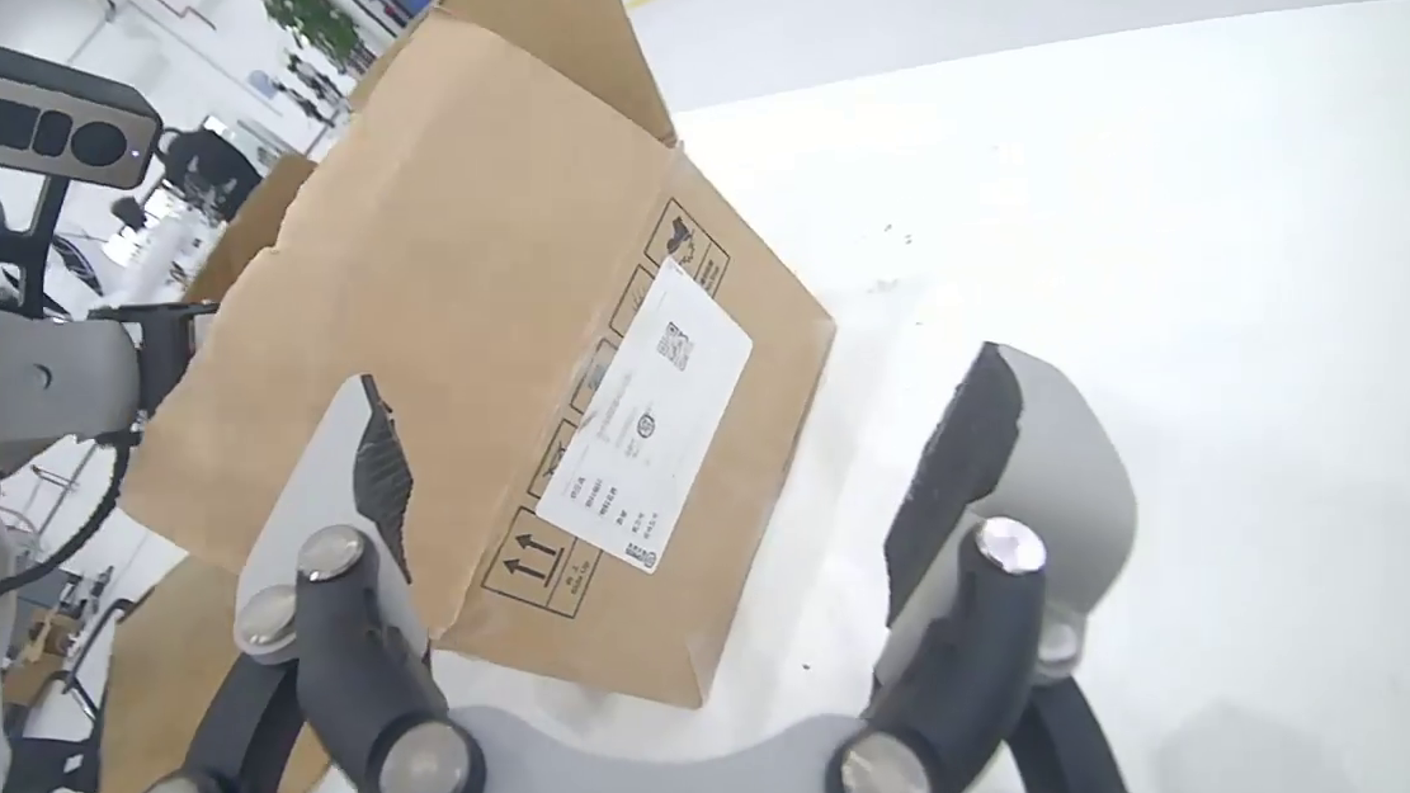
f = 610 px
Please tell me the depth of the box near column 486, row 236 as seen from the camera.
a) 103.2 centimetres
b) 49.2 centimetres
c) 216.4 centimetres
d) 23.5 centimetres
d) 23.5 centimetres
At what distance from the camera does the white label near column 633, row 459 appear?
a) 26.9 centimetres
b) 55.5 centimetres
a) 26.9 centimetres
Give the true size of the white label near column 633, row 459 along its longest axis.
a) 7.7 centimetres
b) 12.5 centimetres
b) 12.5 centimetres
